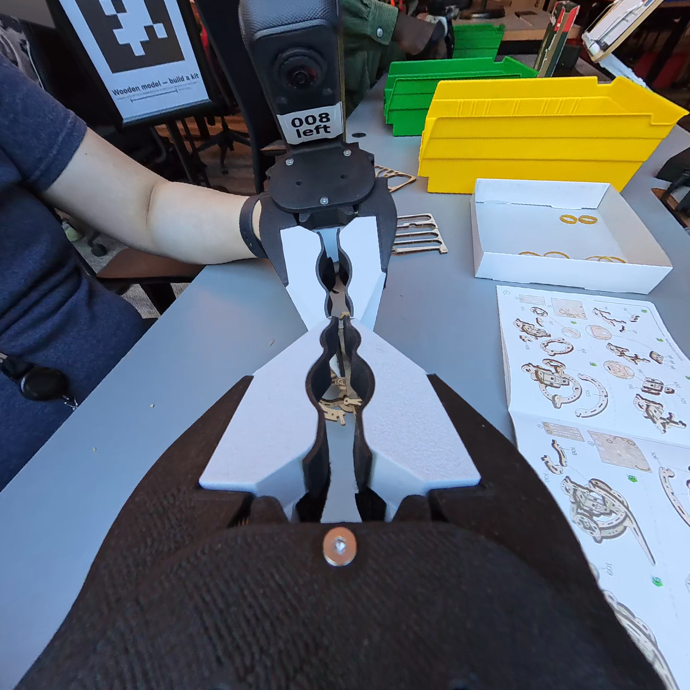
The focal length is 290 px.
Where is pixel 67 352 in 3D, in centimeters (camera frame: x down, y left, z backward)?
(0.8, 28.4, -29.6)

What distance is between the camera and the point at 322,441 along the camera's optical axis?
2.94 inches

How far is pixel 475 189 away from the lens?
400 mm

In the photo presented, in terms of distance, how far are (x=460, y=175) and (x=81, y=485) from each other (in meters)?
0.553

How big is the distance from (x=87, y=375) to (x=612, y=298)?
54.9cm

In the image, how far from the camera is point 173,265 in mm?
500

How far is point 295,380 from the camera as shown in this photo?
93 millimetres

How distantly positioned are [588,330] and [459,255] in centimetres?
15.6

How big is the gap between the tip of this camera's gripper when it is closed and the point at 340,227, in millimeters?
89

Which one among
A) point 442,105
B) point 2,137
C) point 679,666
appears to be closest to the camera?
point 679,666

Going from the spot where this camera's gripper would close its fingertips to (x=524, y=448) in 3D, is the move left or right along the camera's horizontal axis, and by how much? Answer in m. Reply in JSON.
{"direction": "right", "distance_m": 0.124}

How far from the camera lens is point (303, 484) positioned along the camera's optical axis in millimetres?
71

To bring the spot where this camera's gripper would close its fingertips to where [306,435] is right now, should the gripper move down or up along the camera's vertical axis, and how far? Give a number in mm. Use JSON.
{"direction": "down", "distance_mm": 37}

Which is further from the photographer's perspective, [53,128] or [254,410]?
[53,128]

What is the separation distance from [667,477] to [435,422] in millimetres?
215

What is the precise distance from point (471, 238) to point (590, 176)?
0.199m

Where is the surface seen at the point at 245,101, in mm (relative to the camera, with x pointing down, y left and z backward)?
(-856, 349, -1017)

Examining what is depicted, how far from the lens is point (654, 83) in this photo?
3041mm

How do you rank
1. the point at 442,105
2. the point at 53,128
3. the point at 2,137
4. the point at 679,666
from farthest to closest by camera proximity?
the point at 442,105
the point at 53,128
the point at 2,137
the point at 679,666

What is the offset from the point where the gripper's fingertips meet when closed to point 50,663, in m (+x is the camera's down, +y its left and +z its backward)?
(0.059, 0.041, 0.112)

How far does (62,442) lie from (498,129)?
57.4 centimetres

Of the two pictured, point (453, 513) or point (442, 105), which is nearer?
point (453, 513)

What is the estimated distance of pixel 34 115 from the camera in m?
0.289

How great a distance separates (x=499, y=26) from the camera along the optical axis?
3.625ft

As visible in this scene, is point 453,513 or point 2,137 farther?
point 2,137

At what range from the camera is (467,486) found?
6.4cm

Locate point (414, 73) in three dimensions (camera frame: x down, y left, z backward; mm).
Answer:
(-682, -175, -728)
